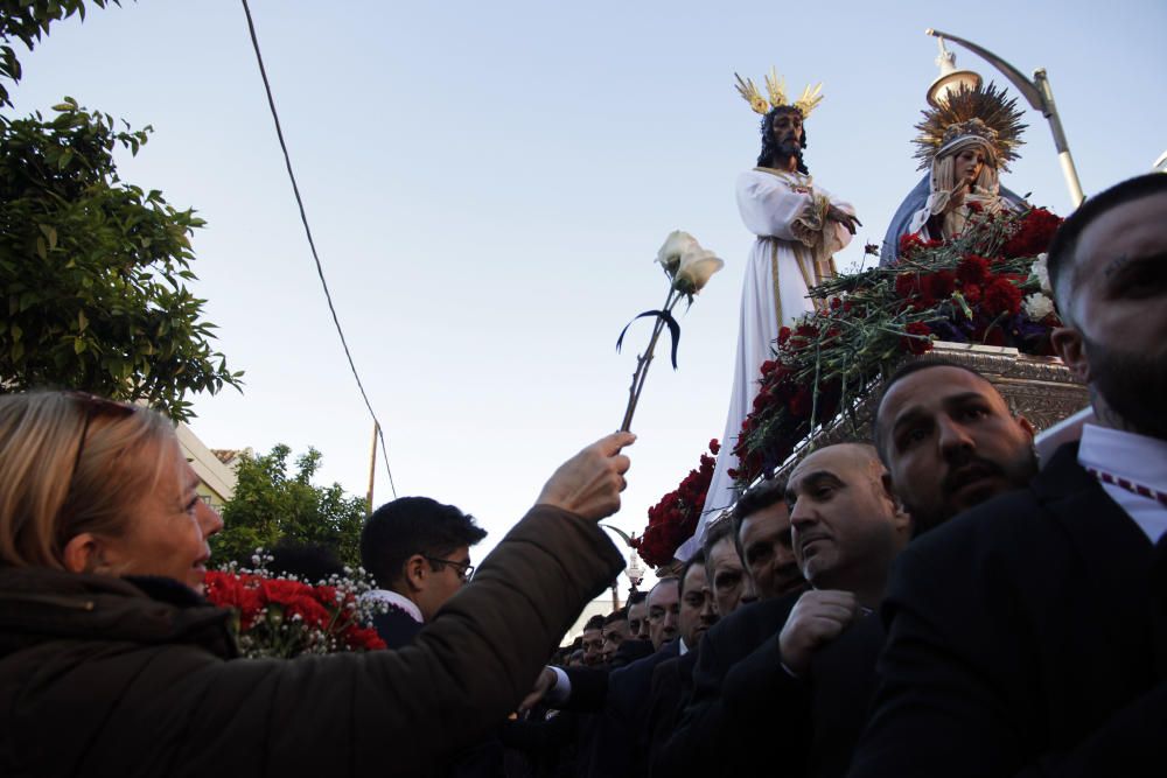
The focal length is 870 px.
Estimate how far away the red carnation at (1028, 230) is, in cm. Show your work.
Edges: (1045, 208), (1015, 258)
True size ≈ 28.7 cm
Apparent size = √((1045 − 1015)² + (258 − 208)²) = 58 px
Depth = focal length × true size / apparent size = 870 × 28.7 / 58 = 430.5 cm
